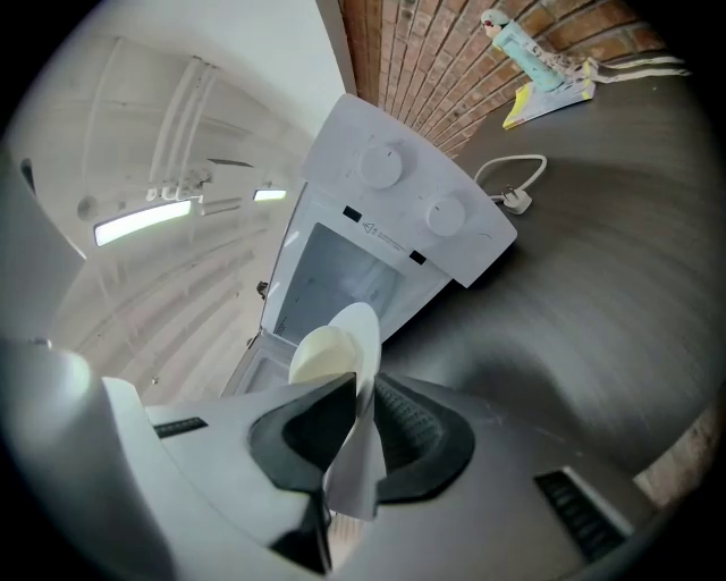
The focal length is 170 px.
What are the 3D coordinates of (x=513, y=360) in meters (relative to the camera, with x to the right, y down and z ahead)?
(0.140, 0.068, 0.125)

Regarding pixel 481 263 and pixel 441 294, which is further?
pixel 441 294

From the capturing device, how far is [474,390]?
5.67 inches

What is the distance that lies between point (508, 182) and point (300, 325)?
1.805ft

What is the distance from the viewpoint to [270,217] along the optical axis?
14.702 ft

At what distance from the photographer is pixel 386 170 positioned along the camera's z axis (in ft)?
0.442

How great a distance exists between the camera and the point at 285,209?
175.69 inches

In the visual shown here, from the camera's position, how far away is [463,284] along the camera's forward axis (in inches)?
8.30

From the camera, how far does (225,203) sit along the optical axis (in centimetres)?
195.6

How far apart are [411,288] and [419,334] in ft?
0.268

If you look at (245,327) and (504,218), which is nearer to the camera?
(504,218)

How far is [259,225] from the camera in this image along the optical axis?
442.0 centimetres

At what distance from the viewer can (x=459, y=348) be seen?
0.628 feet

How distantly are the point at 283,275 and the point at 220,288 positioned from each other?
5.381 meters

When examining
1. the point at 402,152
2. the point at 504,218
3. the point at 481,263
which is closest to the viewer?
the point at 402,152

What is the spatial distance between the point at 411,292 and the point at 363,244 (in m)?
0.109

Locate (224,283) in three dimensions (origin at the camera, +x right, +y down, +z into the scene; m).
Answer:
(-3.992, -0.160, 4.022)

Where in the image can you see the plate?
(342,346)
